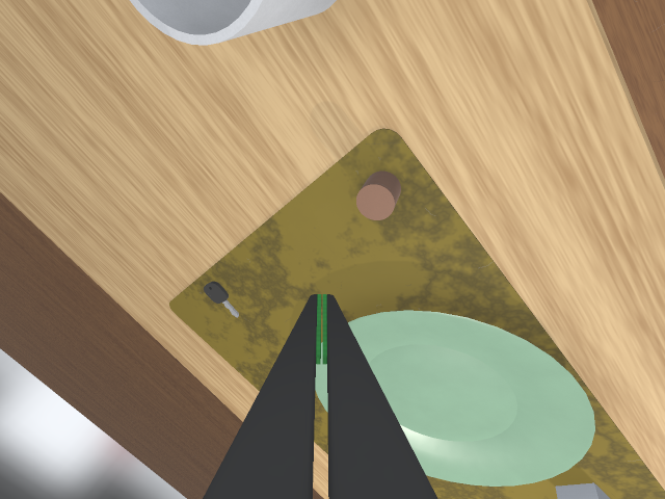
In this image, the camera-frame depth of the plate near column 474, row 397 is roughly 0.301 m.
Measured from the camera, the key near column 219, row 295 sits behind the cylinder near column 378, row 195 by 0.139 m.
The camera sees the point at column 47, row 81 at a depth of 0.276 m.
